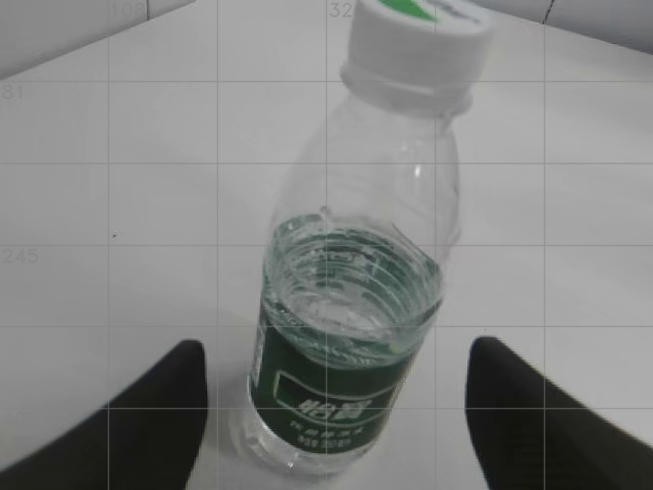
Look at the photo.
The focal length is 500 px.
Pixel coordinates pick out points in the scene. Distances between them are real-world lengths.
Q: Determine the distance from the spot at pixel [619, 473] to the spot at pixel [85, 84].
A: 0.437m
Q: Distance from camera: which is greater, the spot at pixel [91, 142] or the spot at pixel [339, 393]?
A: the spot at pixel [91, 142]
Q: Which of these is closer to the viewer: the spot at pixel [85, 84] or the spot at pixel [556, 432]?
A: the spot at pixel [556, 432]
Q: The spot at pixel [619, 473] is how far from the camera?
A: 0.068m
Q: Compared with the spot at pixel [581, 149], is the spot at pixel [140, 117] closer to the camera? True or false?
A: true
